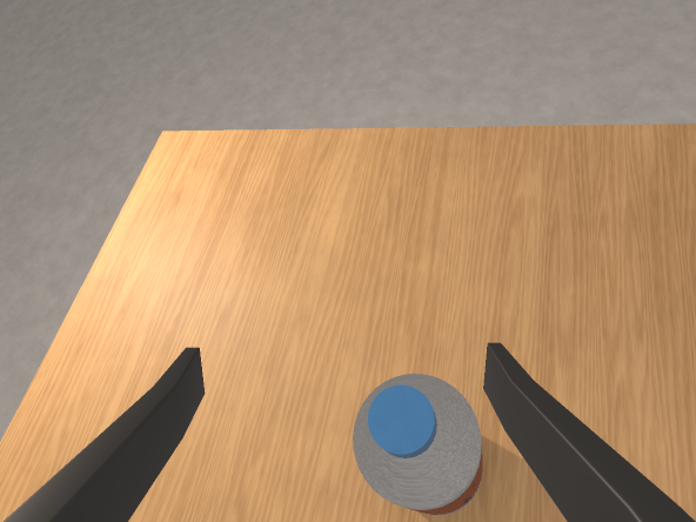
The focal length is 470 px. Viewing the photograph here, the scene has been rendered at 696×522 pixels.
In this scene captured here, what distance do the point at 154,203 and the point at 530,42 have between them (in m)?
1.652

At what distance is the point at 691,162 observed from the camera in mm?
409

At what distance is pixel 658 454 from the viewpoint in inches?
12.33

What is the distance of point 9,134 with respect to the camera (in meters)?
2.306

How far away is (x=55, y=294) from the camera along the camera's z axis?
67.31 inches

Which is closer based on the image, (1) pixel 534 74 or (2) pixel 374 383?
(2) pixel 374 383

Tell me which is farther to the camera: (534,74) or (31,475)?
(534,74)

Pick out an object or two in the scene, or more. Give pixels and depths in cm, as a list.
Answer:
- bottle (410,435): 20.6 cm

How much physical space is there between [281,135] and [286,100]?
1.458m

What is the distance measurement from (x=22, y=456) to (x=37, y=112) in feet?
8.045

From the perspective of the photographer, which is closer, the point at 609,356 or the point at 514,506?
the point at 514,506

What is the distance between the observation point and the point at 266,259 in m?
0.475

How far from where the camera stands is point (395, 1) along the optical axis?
205.4 centimetres

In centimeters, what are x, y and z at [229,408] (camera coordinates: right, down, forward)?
(-10.2, 12.7, 40.7)

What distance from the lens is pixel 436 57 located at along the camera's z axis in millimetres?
1817

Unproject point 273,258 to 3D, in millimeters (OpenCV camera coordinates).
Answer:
(-75, -3, 473)

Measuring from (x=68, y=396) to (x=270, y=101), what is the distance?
5.499 ft

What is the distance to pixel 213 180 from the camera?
0.549 metres
